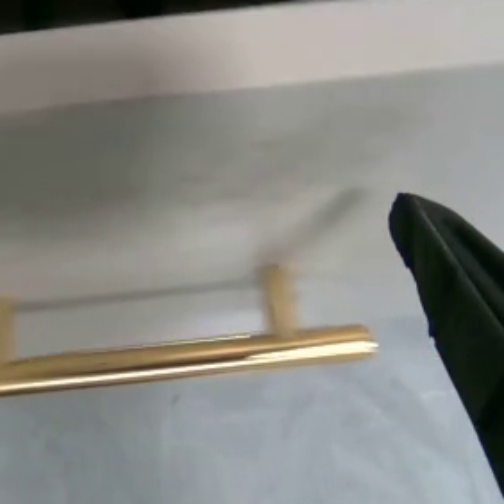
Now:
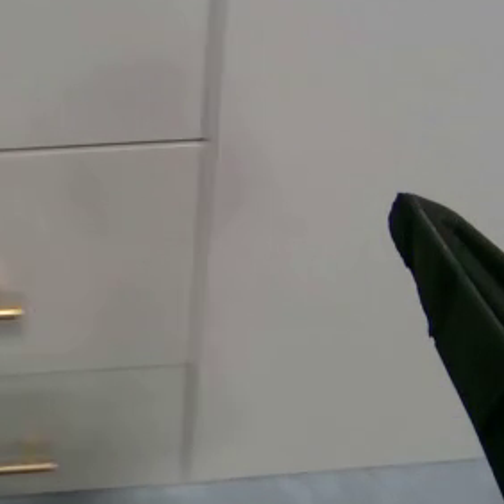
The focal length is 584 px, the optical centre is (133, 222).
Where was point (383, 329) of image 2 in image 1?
out of view
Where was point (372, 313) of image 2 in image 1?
out of view
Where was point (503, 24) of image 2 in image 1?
out of view
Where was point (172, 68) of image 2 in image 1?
out of view
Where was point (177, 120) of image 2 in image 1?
out of view
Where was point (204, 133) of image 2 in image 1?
out of view
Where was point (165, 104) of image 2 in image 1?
out of view
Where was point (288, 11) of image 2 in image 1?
out of view
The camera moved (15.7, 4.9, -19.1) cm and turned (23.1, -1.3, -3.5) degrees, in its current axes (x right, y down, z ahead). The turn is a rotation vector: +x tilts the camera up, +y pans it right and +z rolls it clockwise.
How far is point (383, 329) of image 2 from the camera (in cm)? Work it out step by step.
Same point in image 1: out of view, so can't triangulate
Estimated depth ~ 52.4 cm
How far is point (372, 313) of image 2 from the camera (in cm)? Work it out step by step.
Same point in image 1: out of view, so can't triangulate
Estimated depth ~ 50.7 cm
